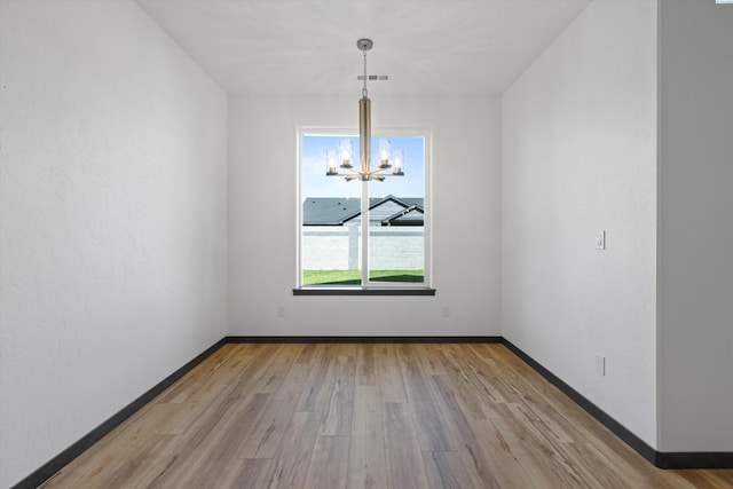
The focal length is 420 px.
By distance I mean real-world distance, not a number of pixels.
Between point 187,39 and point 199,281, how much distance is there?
6.57 feet

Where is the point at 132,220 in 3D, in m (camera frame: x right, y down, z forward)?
(-1.51, -0.16, 2.68)

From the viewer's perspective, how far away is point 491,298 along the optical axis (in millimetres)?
4500

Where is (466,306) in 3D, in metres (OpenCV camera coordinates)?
(1.09, 0.67, 4.50)

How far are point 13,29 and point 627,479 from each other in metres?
3.39

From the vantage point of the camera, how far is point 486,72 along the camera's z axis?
388 centimetres

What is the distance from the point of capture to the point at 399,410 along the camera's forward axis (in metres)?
2.72

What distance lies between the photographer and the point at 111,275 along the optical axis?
8.08 ft

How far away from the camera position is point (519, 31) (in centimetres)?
311

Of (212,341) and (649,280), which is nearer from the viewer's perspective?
(649,280)

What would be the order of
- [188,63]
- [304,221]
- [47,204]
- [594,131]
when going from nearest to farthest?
1. [47,204]
2. [594,131]
3. [188,63]
4. [304,221]

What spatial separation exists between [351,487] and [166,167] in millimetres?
2556

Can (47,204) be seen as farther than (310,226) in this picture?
No

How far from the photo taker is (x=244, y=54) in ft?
11.4

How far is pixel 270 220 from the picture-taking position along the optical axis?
4.46 meters

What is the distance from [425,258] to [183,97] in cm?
284

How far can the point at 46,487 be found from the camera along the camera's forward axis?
1.88 metres

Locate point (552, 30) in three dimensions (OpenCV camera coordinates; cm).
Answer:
(138, -159, 309)

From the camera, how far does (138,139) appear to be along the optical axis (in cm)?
275

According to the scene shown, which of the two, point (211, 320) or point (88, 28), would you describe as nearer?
point (88, 28)

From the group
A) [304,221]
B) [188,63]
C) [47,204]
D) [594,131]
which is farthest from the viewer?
[304,221]

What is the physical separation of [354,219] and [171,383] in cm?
247

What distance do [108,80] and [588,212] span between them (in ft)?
10.1
